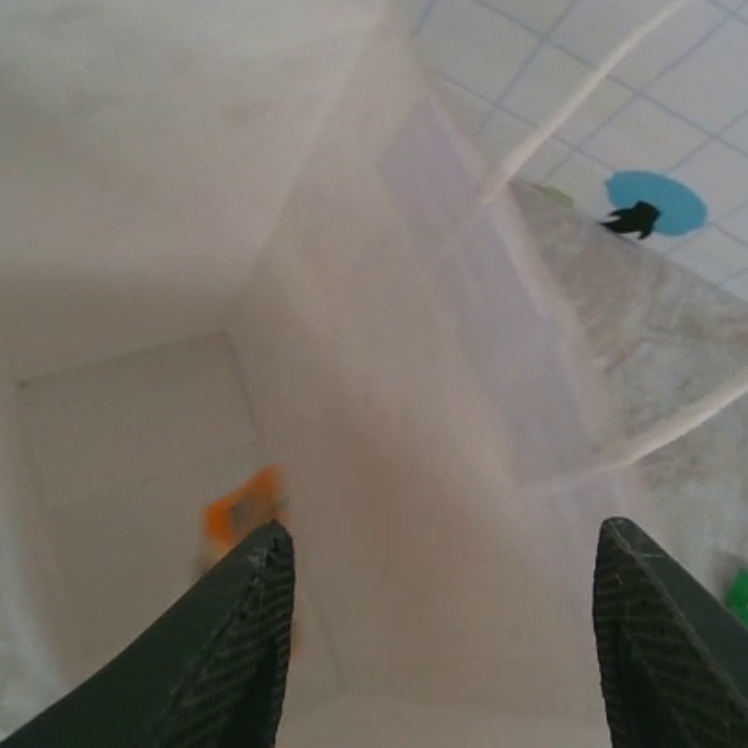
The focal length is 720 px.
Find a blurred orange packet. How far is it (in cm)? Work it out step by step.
Location: (241, 515)
Endpoints: (202, 541), (284, 484)
Size in pixels = √((284 − 202)² + (541 − 484)²) = 100 px
Actual size ≈ 4.7 cm
Distance = focal length × actual size / size in pixels = 720 × 4.7 / 100 = 33.8 cm
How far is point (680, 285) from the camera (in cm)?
60.2
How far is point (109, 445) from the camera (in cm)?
36.1
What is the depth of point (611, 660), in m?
0.086
